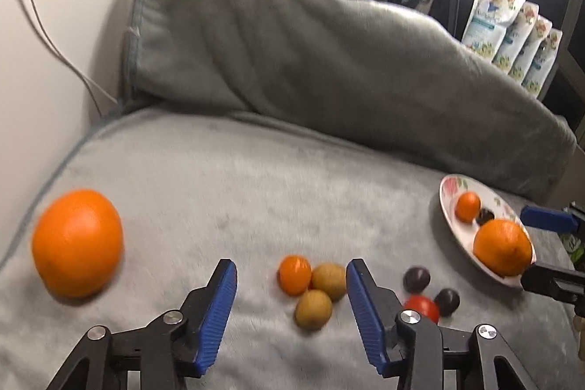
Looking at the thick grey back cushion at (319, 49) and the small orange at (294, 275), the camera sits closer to the small orange.
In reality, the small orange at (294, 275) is 25 millimetres wide.
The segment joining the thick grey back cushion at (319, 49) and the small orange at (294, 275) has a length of 241 millimetres.
